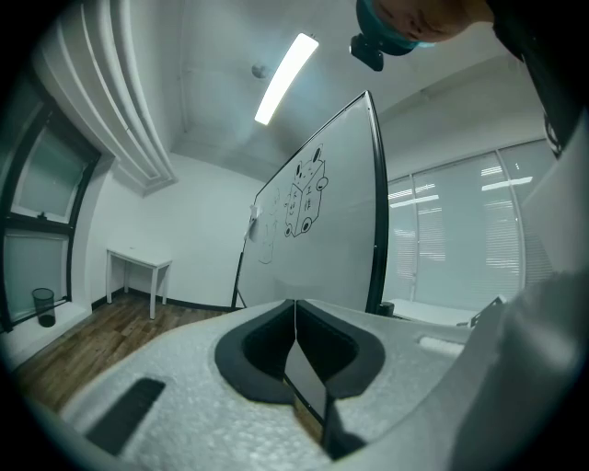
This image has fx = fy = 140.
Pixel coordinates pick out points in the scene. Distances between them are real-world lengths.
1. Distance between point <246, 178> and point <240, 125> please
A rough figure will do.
1.1 meters
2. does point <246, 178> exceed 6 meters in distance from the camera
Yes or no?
no
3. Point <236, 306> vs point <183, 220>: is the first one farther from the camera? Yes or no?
yes
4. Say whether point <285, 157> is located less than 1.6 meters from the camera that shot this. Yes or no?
no
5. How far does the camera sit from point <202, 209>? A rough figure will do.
2.1 meters
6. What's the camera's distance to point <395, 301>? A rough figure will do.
1.2 meters
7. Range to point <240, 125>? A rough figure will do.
2.2 meters
